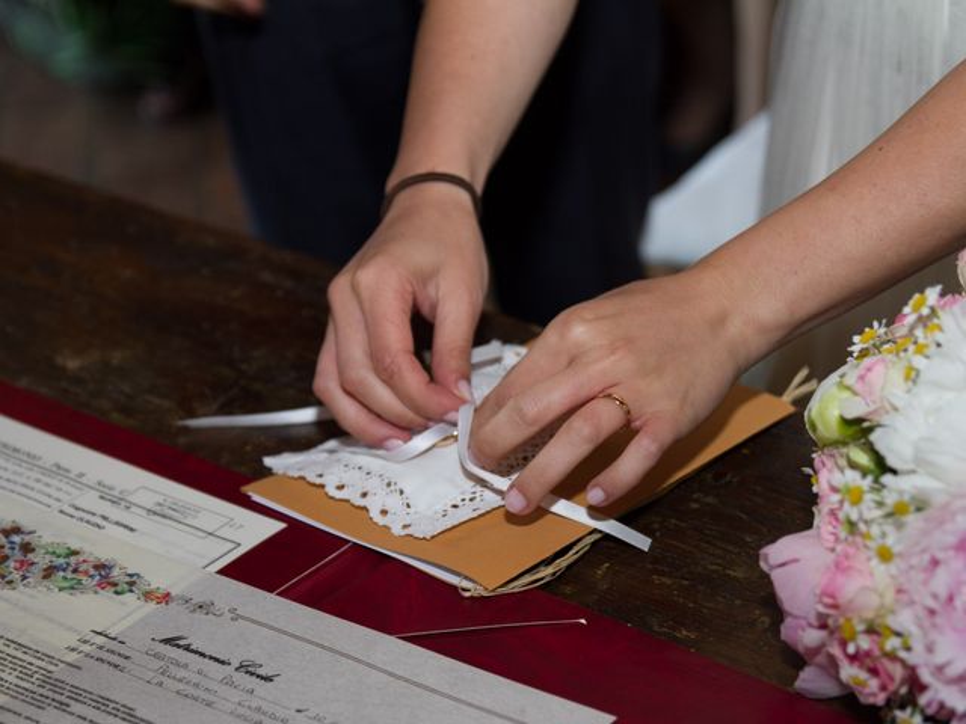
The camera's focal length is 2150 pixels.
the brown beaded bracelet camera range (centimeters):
130.9
